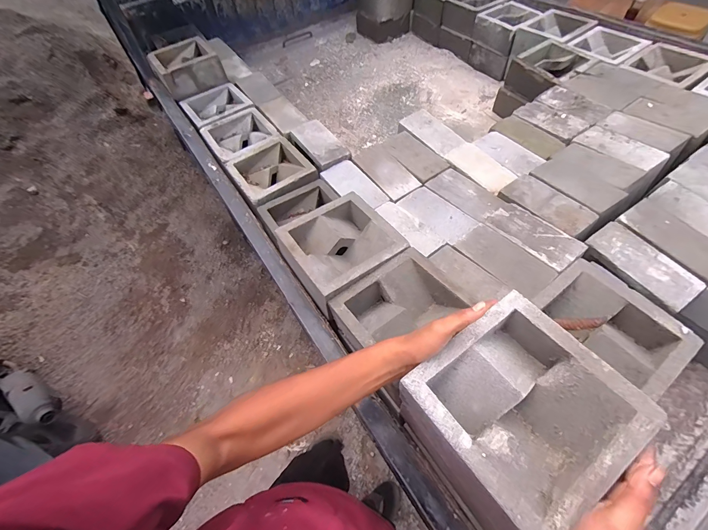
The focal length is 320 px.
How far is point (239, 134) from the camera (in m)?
0.987
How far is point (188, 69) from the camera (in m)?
1.115
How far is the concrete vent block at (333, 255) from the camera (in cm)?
65.6
